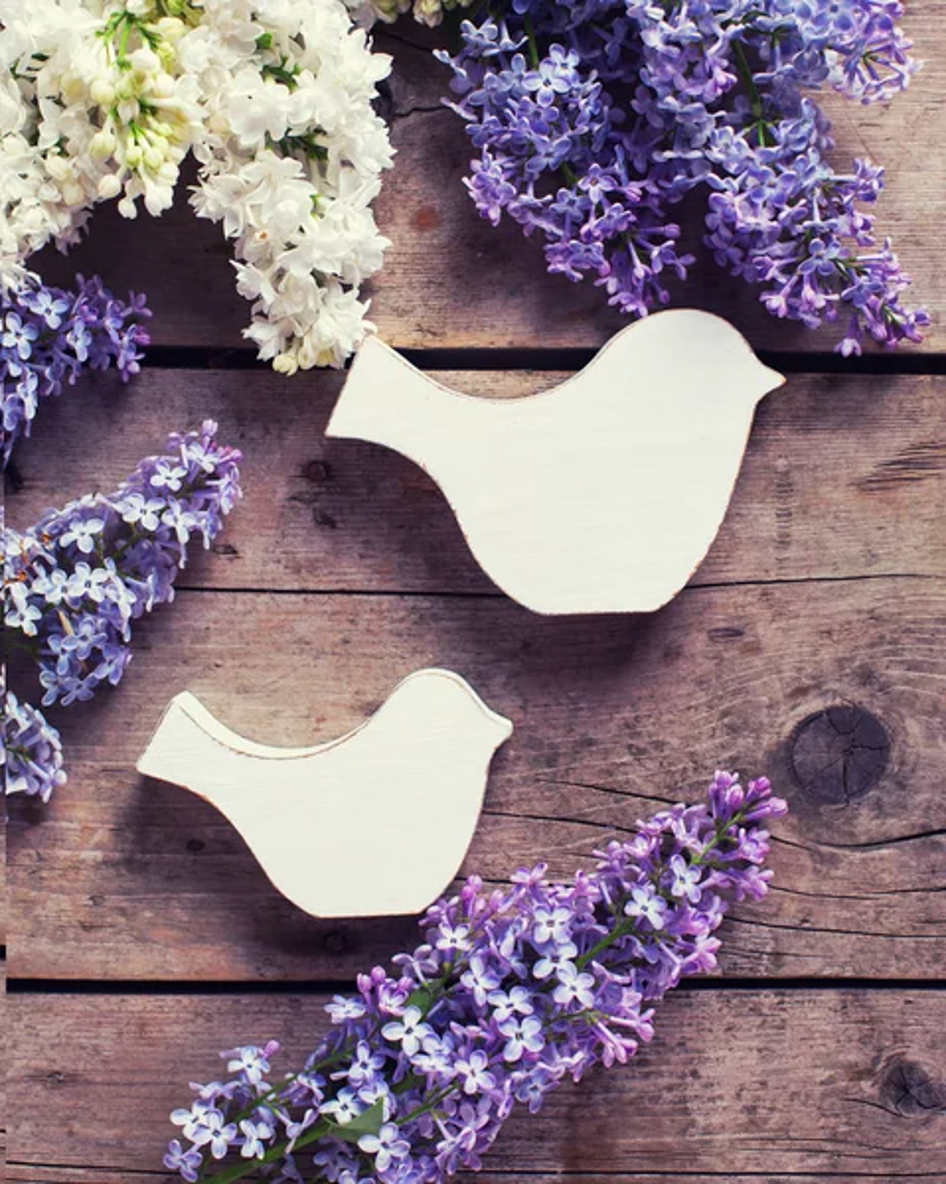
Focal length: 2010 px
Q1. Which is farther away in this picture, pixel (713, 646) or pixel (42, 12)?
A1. pixel (713, 646)

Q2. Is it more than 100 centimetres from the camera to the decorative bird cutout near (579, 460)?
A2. no

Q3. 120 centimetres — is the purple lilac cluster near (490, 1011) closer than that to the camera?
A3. yes

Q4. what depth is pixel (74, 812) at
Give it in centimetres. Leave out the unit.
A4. 62.4

